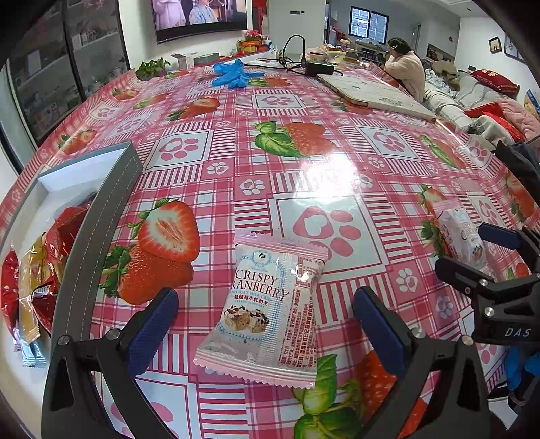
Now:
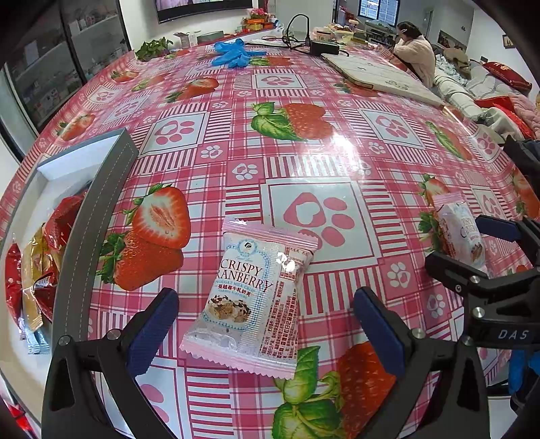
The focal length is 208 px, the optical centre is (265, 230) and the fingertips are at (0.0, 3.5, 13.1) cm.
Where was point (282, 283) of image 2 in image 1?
[299, 291]
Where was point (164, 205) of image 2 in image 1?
[171, 219]
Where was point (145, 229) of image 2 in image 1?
[152, 243]
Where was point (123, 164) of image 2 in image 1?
[128, 178]
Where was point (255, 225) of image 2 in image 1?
[266, 238]
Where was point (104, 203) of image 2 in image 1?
[109, 215]
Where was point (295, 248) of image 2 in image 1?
[308, 258]
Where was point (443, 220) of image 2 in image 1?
[444, 226]
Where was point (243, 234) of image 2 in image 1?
[255, 246]
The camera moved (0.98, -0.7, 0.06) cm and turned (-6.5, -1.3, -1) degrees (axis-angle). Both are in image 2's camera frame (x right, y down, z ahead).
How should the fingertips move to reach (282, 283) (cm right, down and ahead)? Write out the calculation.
Match in image 1: (299, 291)
Lens distortion: small
Corrected for the turn = (299, 291) rotated by (6.5, 1.3, 1) degrees = (302, 267)
Shift in x = 302 - 282 = 20 px
Pixels from centre = 302 - 265 = 37 px
Depth = (focal length * move right - pixels from centre * move ahead) / shift = (208 * 0.98 - 37 * 0.06) / 20 = (203.84 - 2.22) / 20 = 201.62 / 20 = 10.1 cm
Right of the camera = (x - centre x) * depth / focal length = (282 - 265) * 10.1 / 208 = 0.8 cm
Down from the camera = (y - centre y) * depth / focal length = (283 - 230) * 10.1 / 208 = 2.6 cm
Offset = (right, down, depth) - fingertips = (0.8, 2.6, 10.1) - (0.0, 3.5, 13.1) = (0.8, -0.9, -3.0) cm
Between the fingers? maybe
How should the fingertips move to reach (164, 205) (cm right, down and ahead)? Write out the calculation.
Match in image 1: (171, 219)
Lens distortion: too large to triangulate
Depth by eye ≈ 14.5 cm
Right of the camera ≈ -7.7 cm
Down from the camera ≈ -2.0 cm
Offset = (right, down, depth) - fingertips = (-7.7, -2.0, 14.5) - (0.0, 3.5, 13.1) = (-7.7, -5.5, 1.4) cm
Between the fingers? no
